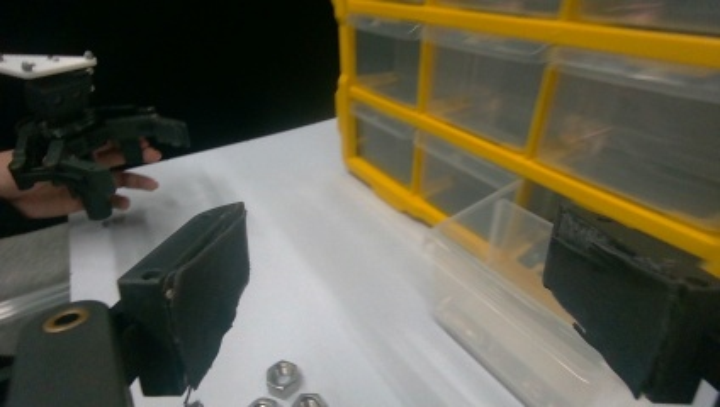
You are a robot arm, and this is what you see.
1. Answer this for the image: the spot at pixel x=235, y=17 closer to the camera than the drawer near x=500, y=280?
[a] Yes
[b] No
[b]
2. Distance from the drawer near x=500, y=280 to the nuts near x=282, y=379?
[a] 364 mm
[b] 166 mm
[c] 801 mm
[b]
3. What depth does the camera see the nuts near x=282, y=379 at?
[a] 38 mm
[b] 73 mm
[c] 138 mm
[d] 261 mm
[d]
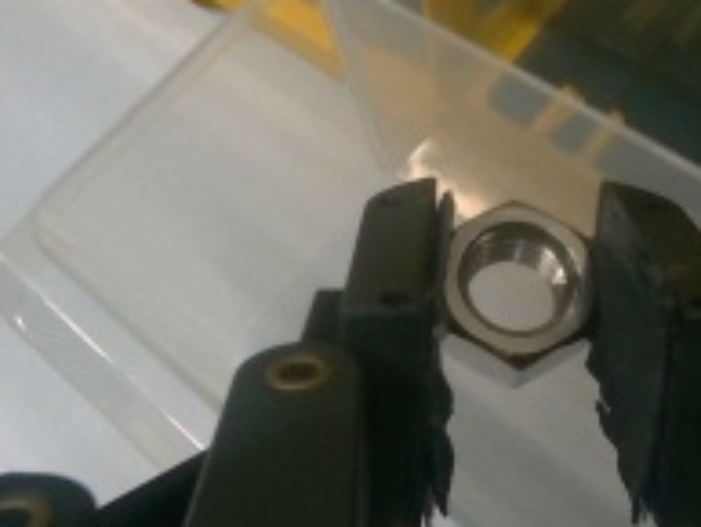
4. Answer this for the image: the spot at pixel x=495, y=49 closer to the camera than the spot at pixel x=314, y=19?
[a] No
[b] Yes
[a]
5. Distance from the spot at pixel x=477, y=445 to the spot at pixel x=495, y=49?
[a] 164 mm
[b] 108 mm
[b]
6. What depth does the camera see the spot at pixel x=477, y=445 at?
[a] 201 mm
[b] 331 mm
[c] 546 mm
[a]
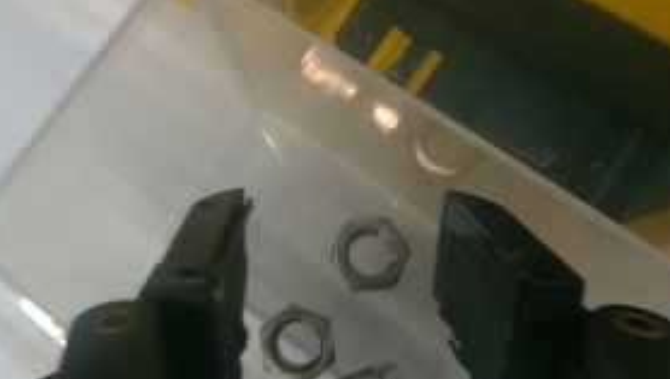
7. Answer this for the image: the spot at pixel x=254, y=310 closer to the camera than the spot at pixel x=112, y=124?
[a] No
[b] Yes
[a]
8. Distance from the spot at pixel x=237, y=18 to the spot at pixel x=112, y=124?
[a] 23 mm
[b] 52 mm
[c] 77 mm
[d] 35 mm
[d]
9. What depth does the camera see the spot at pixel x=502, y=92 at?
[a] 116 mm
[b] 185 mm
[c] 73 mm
[b]
